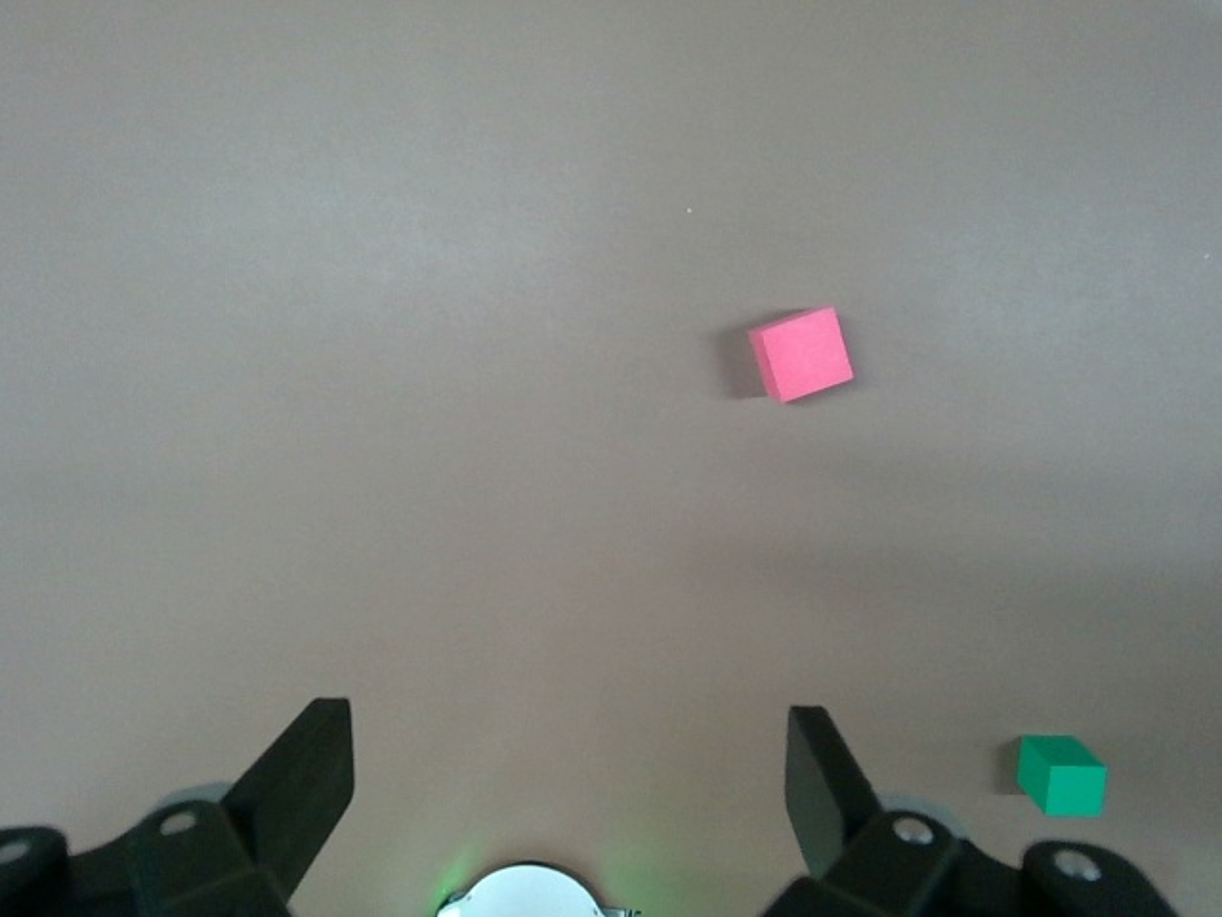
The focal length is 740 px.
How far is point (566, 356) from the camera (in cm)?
64.0
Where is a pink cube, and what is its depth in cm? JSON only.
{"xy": [800, 354], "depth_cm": 57.9}
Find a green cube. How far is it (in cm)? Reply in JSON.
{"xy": [1060, 774], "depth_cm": 64.8}
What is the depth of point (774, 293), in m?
0.63
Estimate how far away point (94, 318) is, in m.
0.64
